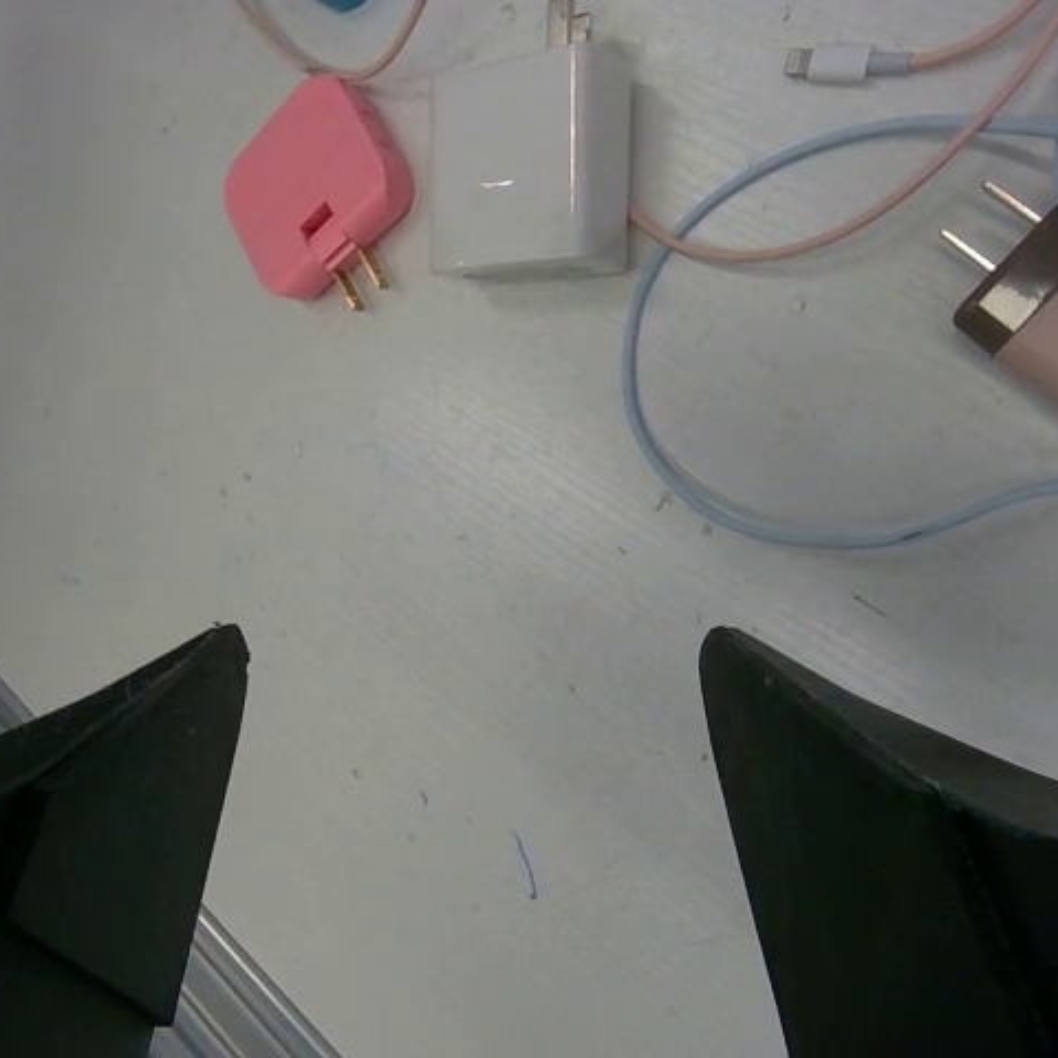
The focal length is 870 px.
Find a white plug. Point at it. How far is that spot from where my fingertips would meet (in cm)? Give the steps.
Where the fingertips would meet: at (472, 647), depth ≈ 14.9 cm
White plug: at (534, 126), depth ≈ 23.2 cm
Forward = object depth − fingertip depth = 23.2 − 14.9 = 8.3 cm
Right of the fingertips ≈ 1.6 cm
Down from the fingertips ≈ -13.0 cm
Straight-line distance = √(forward² + right² + down²) = √(8.3² + 1.6² + (-13.0)²) = 15.5 cm
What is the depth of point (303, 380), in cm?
32.2
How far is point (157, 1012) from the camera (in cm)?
10.8
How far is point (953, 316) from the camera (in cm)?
21.2
